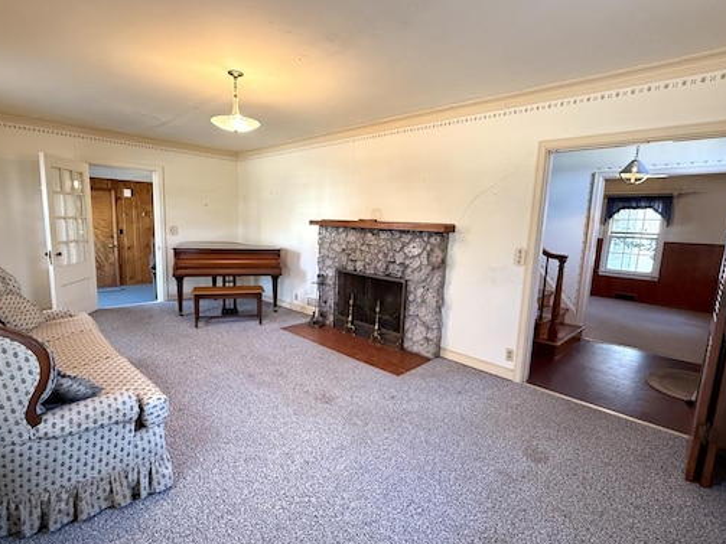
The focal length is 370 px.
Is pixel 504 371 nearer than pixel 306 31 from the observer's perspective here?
No

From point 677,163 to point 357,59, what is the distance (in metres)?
4.54

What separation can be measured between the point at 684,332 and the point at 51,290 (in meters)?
8.02

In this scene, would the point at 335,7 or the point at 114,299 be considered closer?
the point at 335,7

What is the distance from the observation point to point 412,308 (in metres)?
3.86

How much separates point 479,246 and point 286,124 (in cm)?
253

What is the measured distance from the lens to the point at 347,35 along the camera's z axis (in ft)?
7.07

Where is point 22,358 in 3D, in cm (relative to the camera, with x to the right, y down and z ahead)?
(-132, 33, 138)

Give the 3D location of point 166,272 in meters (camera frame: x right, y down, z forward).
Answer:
(-3.01, 0.00, 5.59)

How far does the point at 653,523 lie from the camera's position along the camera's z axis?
1789 millimetres

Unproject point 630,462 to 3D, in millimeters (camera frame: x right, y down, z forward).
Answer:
(1549, 1110, 2228)

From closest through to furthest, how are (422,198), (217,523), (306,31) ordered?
(217,523)
(306,31)
(422,198)

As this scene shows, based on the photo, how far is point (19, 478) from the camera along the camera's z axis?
149cm

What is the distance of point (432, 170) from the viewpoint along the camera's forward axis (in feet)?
12.1

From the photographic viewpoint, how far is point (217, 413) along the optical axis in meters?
2.53

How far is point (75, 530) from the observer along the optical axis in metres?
1.55

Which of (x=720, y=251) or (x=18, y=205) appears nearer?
(x=18, y=205)

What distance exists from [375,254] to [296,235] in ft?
5.46

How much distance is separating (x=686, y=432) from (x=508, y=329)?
129cm

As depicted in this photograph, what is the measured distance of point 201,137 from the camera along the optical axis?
5.05 m

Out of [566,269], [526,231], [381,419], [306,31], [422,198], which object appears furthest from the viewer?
[566,269]

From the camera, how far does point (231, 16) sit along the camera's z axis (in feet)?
6.43

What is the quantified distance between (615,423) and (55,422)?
3288mm
